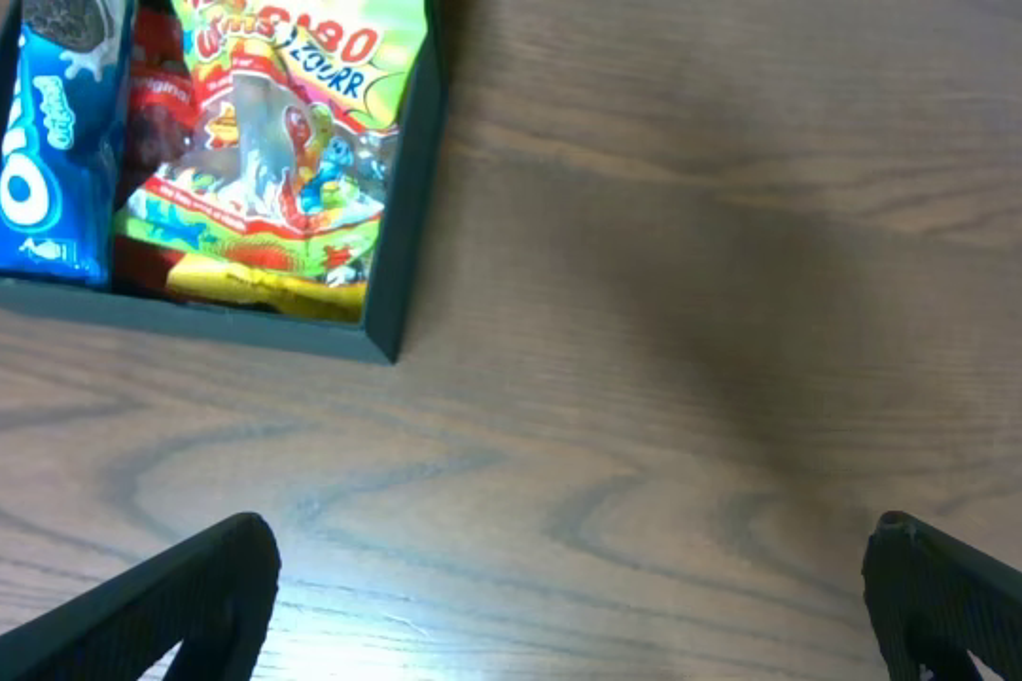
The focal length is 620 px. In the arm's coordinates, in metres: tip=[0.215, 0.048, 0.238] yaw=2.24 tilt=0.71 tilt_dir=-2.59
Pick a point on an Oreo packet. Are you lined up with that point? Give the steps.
Oreo packet: at (63, 142)
Going straight down, the gripper lands at: (519, 526)
Offset right in the image ~ -0.208 m
Offset up in the image ~ 0.162 m
Image right, in the arm's axes = (cos(yaw), sin(yaw)) = (cos(2.24), sin(2.24)) = (-0.620, 0.784)
Image up, in the arm's axes = (-sin(yaw), cos(yaw)) = (-0.784, -0.620)
Move = offset right * image right + offset up * image up = -0.208 * (-0.620, 0.784) + 0.162 * (-0.784, -0.620) = (0.002, -0.264) m
New position = tip + move = (0.215, 0.048) + (0.002, -0.264) = (0.217, -0.216) m
Distance to move = sqrt(0.002**2 + (-0.264)**2) = 0.264 m
Lined up (within 0.02 m)? 0.264 >= 0.02, so no
